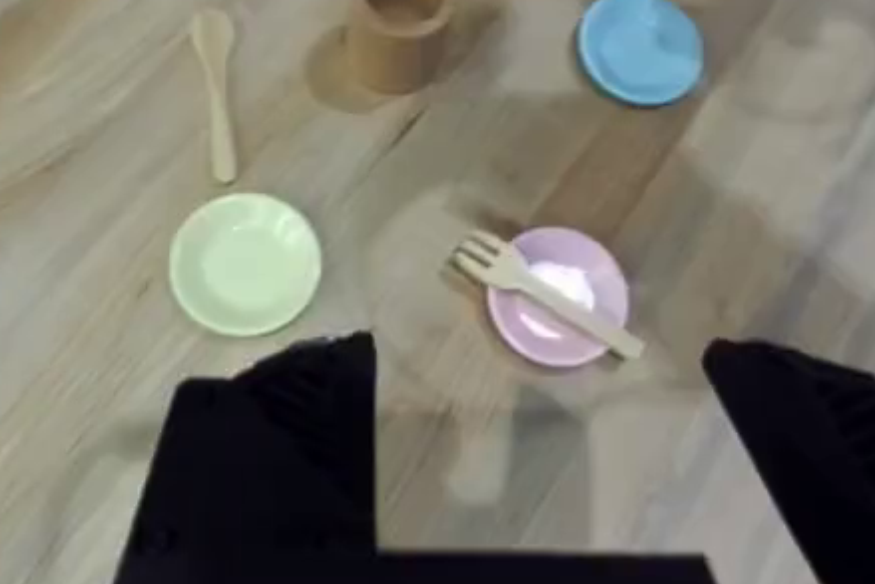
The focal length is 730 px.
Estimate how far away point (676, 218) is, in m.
0.432
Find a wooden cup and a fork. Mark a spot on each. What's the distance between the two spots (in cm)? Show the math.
Wooden cup: pixel (399, 18), depth ≈ 42.1 cm
Fork: pixel (489, 258), depth ≈ 39.4 cm
Gap in the image plane ≈ 14.8 cm
Depth gap = 42.1 - 39.4 = 2.7 cm
Total distance = √(gap in the image plane² + depth gap²) = √(14.8² + 2.7²) = 15.0 cm
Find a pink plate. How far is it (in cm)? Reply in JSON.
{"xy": [573, 264], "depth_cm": 40.9}
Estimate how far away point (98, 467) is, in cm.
36.3
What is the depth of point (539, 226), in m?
0.421
